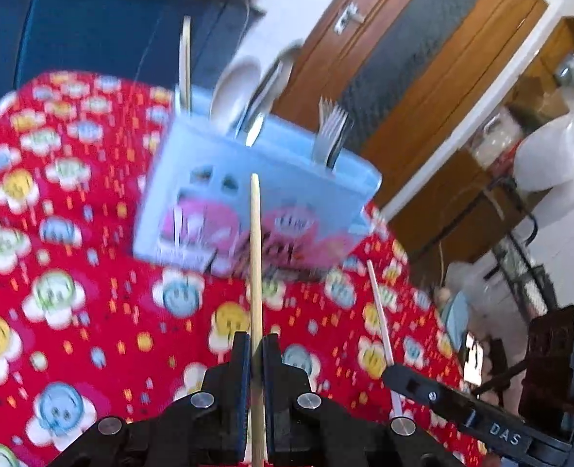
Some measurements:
- closer to camera (the spot at pixel (54, 118) vs the spot at pixel (399, 58)): The spot at pixel (54, 118).
- the spot at pixel (279, 358) depth: 9.8 cm.
- depth reading for the spot at pixel (54, 46): 41.1 cm.
- straight-line distance the spot at pixel (289, 71) to the spot at pixel (279, 358): 19.4 cm.
- the spot at pixel (289, 71) camera range: 20.1 cm.
- closest between the spot at pixel (458, 435) and the spot at pixel (258, 379): The spot at pixel (258, 379).
